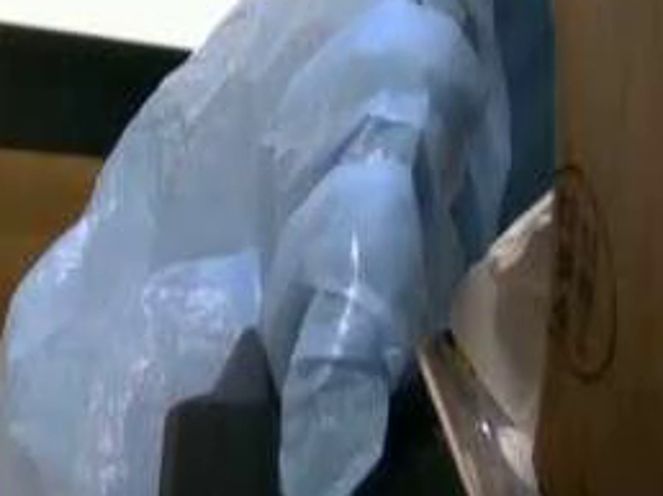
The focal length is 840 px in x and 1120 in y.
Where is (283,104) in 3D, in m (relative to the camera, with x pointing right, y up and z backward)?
(-0.009, 0.018, -0.143)

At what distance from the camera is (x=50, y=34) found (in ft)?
0.692

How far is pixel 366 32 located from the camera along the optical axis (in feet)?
0.448

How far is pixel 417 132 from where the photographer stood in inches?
5.07

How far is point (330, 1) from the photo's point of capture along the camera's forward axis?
0.488 feet

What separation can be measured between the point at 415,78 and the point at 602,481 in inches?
2.06

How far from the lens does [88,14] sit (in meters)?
0.212

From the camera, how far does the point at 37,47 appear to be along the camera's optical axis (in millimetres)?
215

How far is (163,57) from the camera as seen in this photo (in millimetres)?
224

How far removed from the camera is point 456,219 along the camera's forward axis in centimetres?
13.9

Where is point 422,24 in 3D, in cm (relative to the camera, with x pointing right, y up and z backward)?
(1.3, 2.6, -13.6)

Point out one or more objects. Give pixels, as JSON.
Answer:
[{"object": "blue bag", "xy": [255, 322]}]
